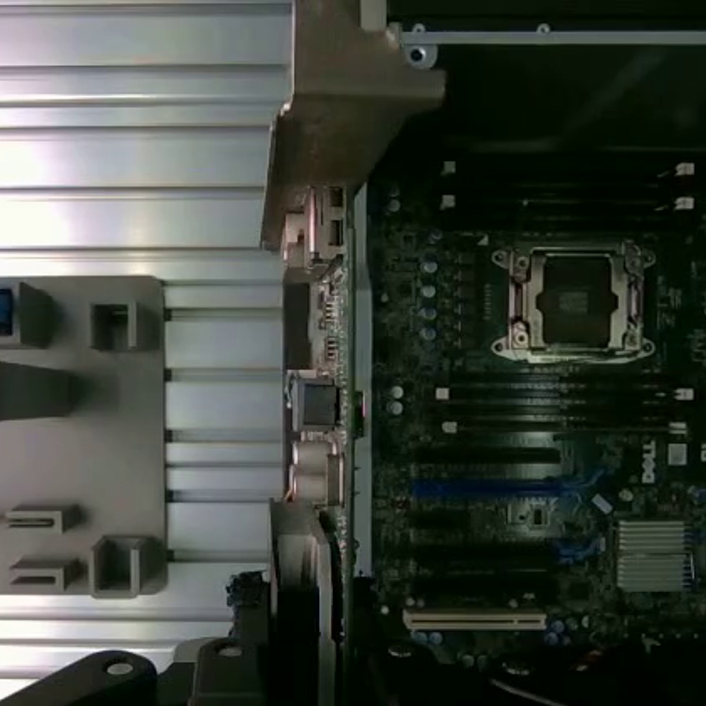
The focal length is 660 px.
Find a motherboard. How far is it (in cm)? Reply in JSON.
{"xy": [587, 315], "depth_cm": 40.9}
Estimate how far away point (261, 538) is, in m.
0.44
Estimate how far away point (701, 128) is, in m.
0.37
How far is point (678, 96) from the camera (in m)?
0.33
